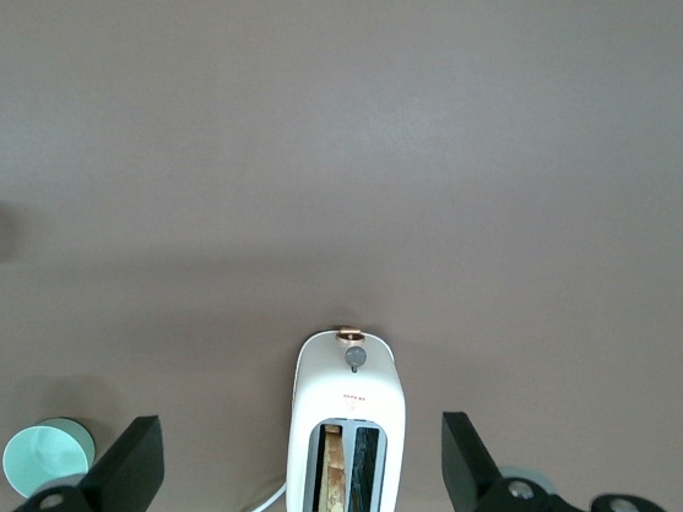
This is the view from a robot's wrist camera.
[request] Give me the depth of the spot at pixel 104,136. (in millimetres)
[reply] Estimated at 636 millimetres.
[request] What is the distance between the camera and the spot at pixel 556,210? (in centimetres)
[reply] Roughly 65.9 centimetres from the viewpoint.
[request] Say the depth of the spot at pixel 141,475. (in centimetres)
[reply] That's 13.4 centimetres.
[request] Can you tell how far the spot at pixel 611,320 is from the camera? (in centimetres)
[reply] Depth: 68.7 centimetres.
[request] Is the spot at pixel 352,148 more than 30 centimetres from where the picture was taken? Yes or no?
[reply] Yes.
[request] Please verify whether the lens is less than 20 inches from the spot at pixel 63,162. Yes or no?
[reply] No.
